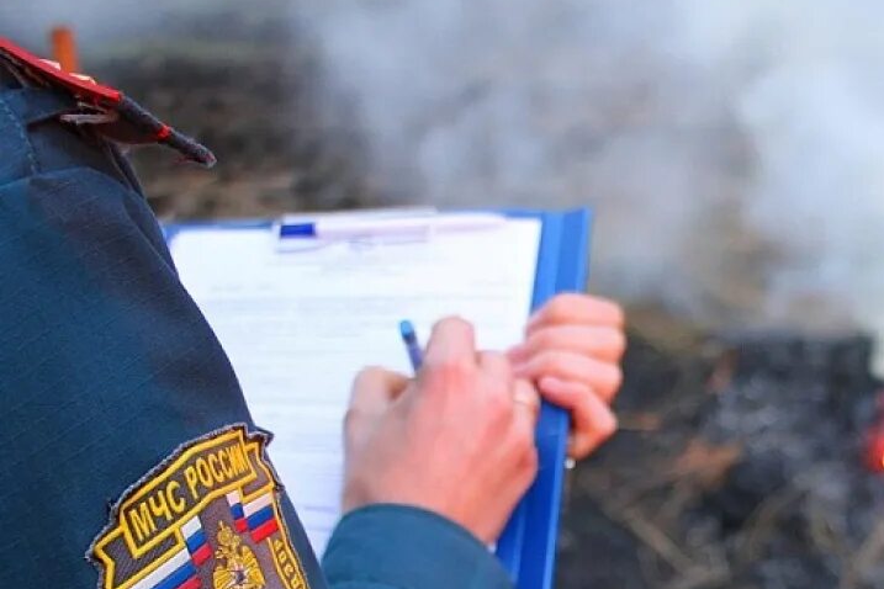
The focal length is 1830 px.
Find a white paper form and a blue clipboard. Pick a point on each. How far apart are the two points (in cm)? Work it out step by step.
White paper form: pixel (344, 324), depth ≈ 102.7 cm
Blue clipboard: pixel (551, 445), depth ≈ 96.6 cm
Difference across the image ≈ 13.3 cm
Depth difference = 102.7 − 96.6 = 6.1 cm
Total distance = √(difference across the image² + depth difference²) = √(13.3² + 6.1²) = 14.6 cm
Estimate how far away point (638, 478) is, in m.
1.51
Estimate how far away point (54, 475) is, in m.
0.67
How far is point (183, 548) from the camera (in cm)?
68.8
